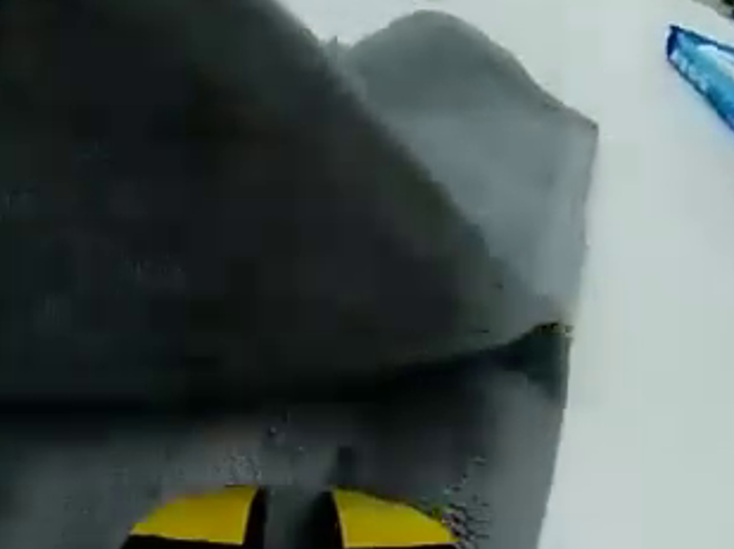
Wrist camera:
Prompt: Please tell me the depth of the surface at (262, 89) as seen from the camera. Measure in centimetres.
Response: Depth: 8.3 centimetres.

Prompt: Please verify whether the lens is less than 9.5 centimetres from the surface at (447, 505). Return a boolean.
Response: False

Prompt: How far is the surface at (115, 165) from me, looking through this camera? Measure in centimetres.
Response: The depth is 8.4 centimetres.

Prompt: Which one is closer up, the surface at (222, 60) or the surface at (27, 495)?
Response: That's the surface at (222, 60).

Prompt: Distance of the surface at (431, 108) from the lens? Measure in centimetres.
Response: The camera is 22.9 centimetres from the surface at (431, 108).

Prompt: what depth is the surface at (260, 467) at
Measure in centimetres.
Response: About 11.4 centimetres from the camera.

